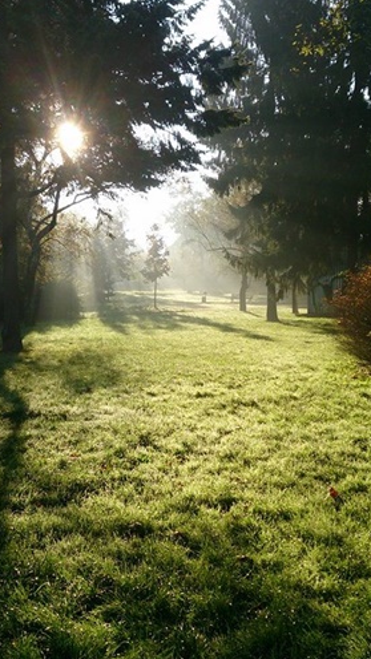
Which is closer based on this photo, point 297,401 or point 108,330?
point 297,401

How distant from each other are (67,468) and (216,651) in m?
3.01

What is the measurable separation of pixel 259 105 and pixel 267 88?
1.53 meters

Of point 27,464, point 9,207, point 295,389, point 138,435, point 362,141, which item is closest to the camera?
point 27,464

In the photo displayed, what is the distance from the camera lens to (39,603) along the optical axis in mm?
2673

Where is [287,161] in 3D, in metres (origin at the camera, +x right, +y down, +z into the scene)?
(4.99, -8.16, 21.95)

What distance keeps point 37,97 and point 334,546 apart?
11468 mm

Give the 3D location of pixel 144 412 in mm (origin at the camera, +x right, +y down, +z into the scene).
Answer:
(-691, 1401, 7270)

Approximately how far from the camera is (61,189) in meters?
16.3

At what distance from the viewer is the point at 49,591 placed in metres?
2.79

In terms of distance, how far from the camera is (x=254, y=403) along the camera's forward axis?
790cm

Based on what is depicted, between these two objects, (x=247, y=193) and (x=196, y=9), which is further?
(x=247, y=193)

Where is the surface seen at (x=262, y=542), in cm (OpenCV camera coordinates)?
(61, 169, 337)

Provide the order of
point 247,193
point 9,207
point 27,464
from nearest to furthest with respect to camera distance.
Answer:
point 27,464
point 9,207
point 247,193

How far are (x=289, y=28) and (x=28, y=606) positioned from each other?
89.7 ft

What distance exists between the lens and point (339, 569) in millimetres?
3004

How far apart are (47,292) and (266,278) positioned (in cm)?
1537

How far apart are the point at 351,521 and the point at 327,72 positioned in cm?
2224

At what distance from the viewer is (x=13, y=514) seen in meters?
3.84

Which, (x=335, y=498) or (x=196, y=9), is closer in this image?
(x=335, y=498)

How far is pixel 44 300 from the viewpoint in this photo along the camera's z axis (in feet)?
101

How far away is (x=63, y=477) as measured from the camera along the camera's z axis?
15.1 ft

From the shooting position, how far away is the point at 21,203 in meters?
24.0
